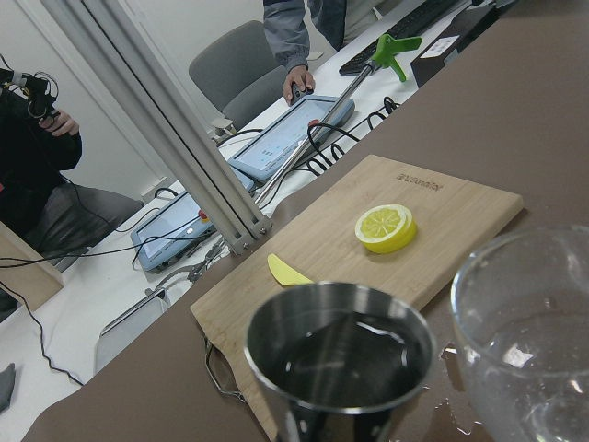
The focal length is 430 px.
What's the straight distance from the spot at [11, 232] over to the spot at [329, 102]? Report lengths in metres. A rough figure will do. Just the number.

0.84

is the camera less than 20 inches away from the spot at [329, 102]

No.

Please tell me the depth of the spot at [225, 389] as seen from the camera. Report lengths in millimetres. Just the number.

439

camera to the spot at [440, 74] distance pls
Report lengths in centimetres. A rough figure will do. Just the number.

72

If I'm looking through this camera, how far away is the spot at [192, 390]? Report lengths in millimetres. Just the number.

461

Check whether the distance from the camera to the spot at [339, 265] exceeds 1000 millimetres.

No.

